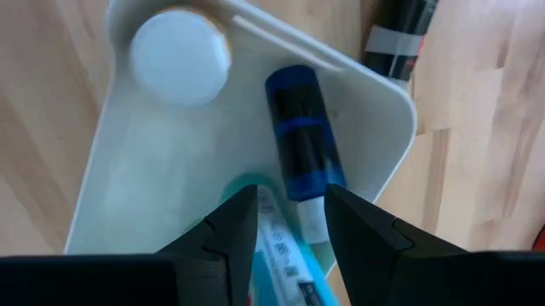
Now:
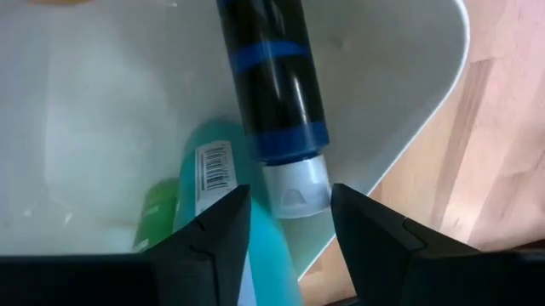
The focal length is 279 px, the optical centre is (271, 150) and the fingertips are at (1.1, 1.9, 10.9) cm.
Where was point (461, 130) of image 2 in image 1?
[435, 182]
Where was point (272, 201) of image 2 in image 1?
[303, 229]
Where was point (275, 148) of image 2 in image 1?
[304, 187]
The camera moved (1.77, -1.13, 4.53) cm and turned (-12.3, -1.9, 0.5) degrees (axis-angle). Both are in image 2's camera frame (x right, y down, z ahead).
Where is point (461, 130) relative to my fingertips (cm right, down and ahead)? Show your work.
In image 1: (435, 182)
Lens distortion: small, but the point shifts too little to triangulate reliably
Depth ≈ 21.3 cm
Right of the camera ≈ 14.8 cm
Down from the camera ≈ -1.5 cm
From the fingertips = (right, down, depth) − fingertips = (14.8, -1.5, 21.3) − (1.1, 1.9, 10.9) = (13.7, -3.4, 10.4) cm
Between the fingers? no
